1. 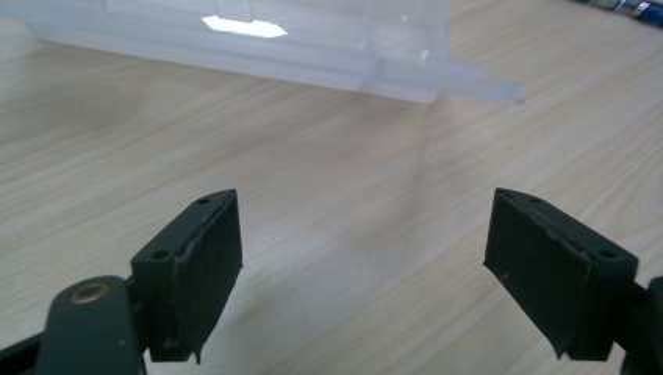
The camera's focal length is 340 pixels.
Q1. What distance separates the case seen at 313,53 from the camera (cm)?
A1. 14.3 centimetres

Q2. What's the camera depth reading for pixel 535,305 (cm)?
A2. 7.9 centimetres

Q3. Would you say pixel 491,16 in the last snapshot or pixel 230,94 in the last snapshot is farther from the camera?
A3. Pixel 491,16 in the last snapshot

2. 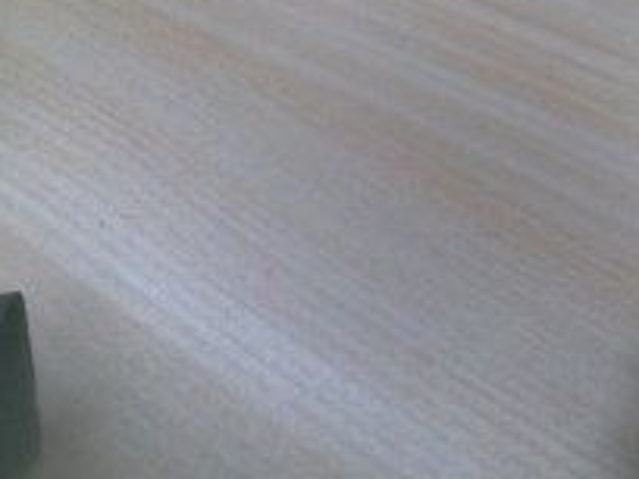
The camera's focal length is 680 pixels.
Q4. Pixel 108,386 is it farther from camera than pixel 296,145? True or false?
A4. False

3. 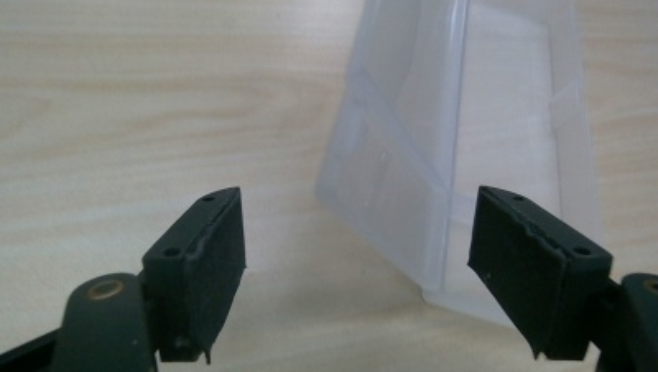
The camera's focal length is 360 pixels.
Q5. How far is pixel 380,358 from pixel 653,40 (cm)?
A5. 30.9 centimetres

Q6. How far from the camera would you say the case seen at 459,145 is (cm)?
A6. 18.9 centimetres

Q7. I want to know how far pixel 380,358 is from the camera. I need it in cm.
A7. 13.8 centimetres

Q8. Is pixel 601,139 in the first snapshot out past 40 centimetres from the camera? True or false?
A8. False

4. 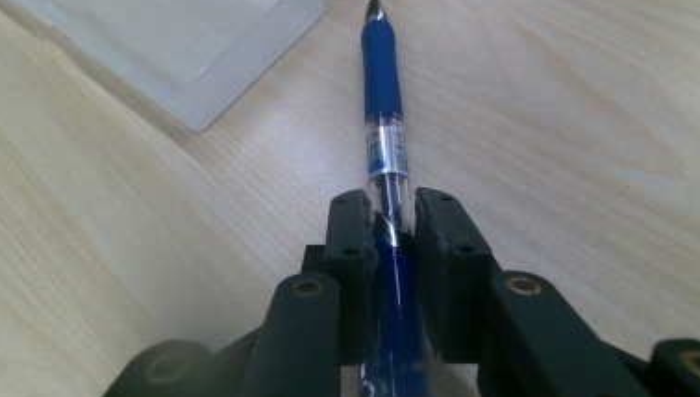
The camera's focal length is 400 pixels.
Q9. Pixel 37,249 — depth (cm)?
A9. 12.8 centimetres

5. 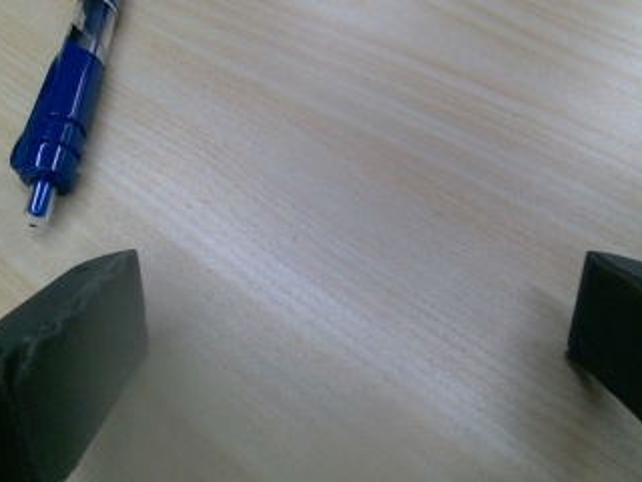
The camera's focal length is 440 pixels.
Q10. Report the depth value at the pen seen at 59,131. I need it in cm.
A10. 11.4 centimetres

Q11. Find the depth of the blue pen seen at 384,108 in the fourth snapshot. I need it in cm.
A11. 11.3 centimetres

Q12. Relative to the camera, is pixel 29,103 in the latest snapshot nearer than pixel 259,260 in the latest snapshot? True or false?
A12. False

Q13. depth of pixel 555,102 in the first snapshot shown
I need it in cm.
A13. 19.5 centimetres

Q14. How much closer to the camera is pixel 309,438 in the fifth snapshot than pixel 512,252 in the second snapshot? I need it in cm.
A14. 2.4 centimetres

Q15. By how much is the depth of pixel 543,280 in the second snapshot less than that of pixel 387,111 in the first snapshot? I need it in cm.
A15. 6.5 centimetres

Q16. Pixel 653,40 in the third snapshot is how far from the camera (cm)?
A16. 26.7 centimetres

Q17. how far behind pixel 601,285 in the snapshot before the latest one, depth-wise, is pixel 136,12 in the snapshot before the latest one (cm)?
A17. 6.0 centimetres

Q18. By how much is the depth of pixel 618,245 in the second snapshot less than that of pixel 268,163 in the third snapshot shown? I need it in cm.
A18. 4.6 centimetres

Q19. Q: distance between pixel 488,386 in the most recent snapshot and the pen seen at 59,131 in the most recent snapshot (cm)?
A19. 12.4 centimetres

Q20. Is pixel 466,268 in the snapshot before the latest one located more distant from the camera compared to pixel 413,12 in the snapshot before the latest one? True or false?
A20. False

